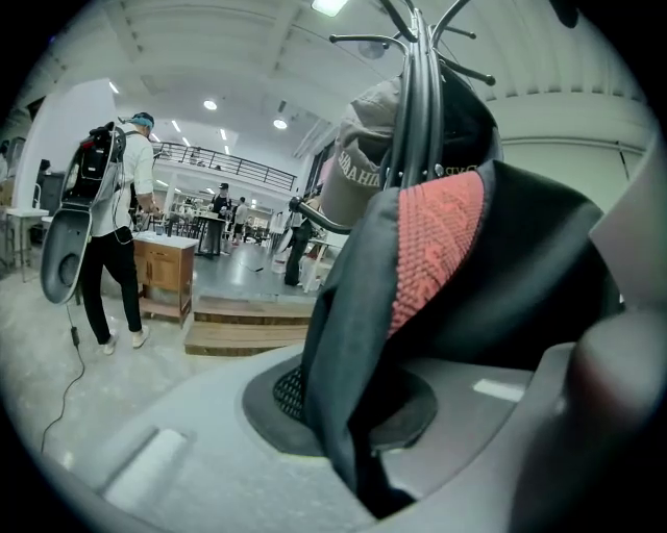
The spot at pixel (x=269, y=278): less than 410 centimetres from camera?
Yes
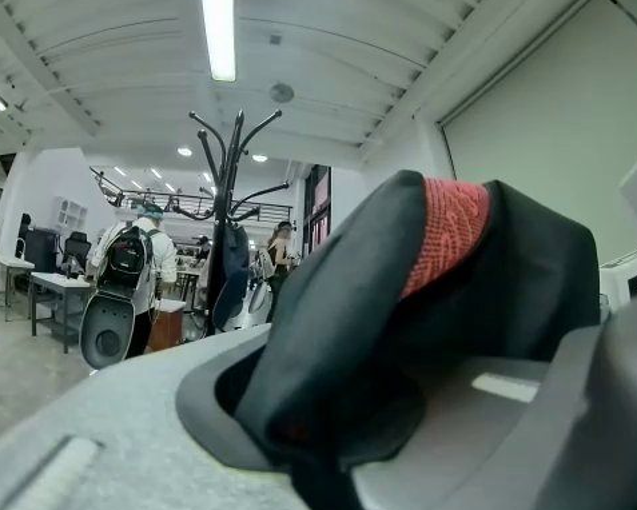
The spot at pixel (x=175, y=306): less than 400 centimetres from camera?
Yes
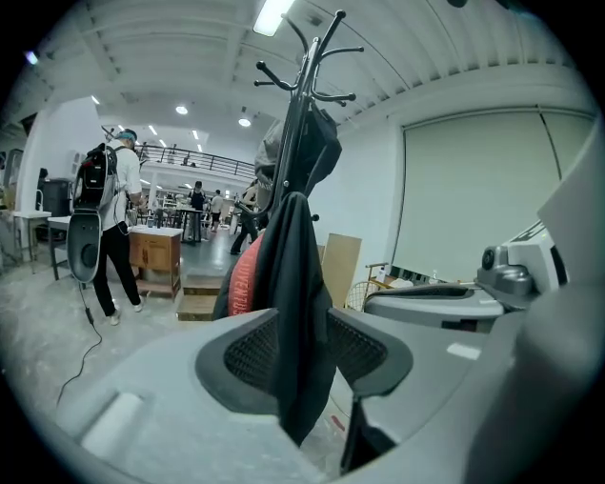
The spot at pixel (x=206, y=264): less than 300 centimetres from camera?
Yes
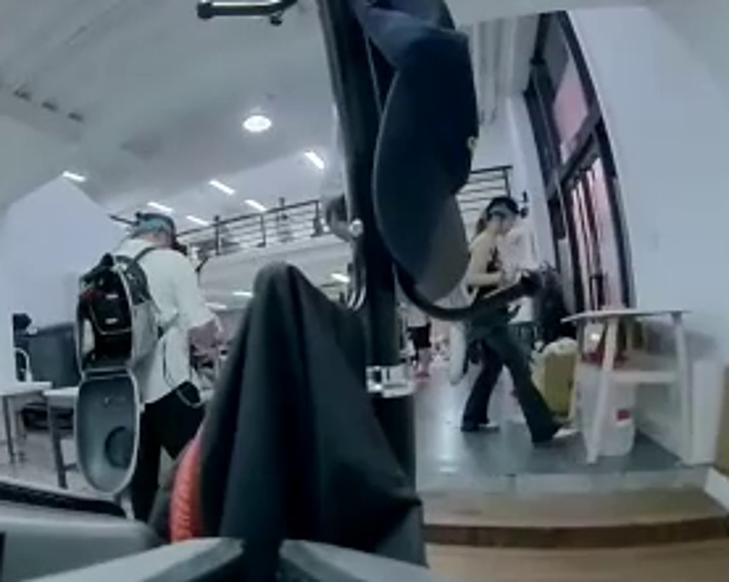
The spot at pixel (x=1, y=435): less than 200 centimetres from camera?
No
